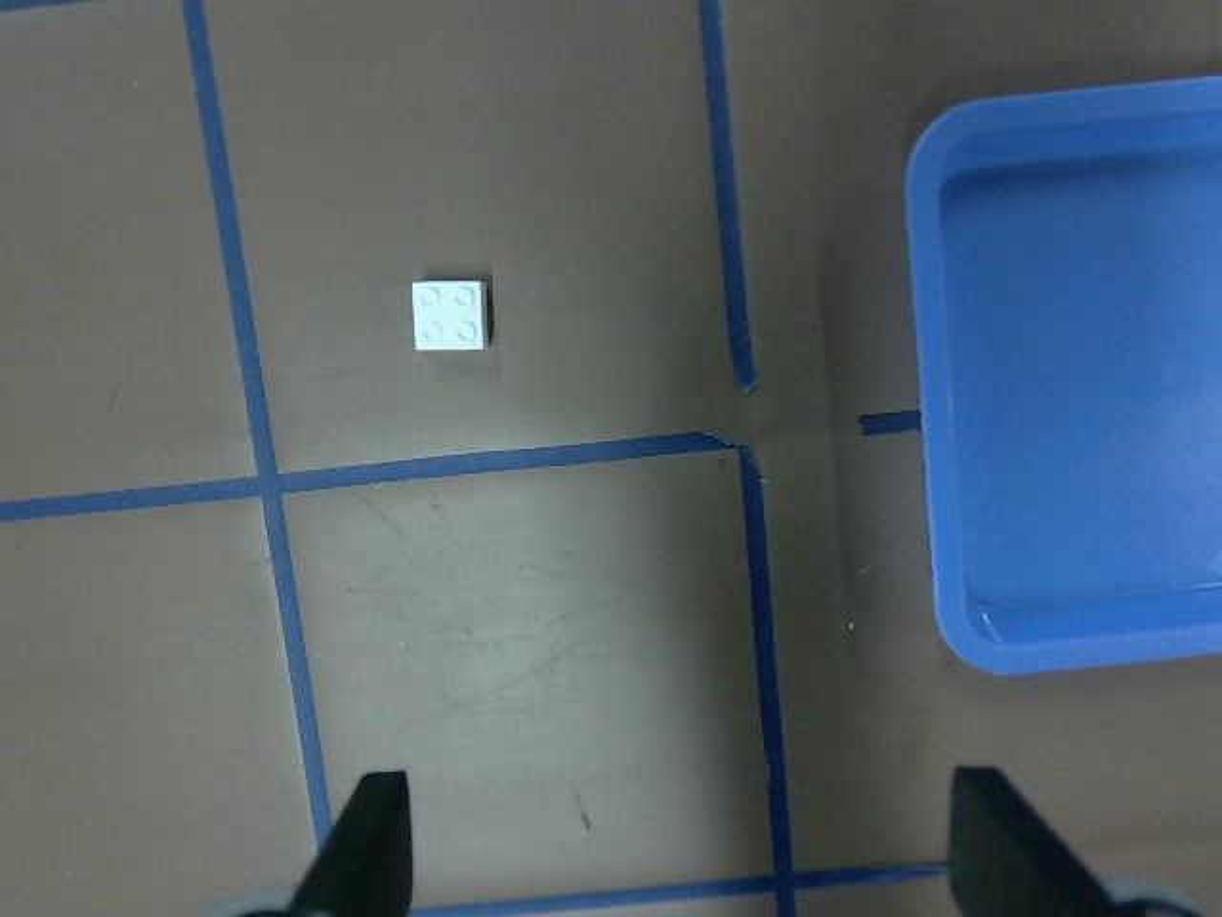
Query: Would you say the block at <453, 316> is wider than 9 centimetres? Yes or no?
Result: no
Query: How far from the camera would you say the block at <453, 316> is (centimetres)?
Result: roughly 46.3 centimetres
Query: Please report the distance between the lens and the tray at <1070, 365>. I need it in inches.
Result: roughly 18.0 inches
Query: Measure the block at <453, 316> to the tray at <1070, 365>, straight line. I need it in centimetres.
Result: roughly 32.1 centimetres
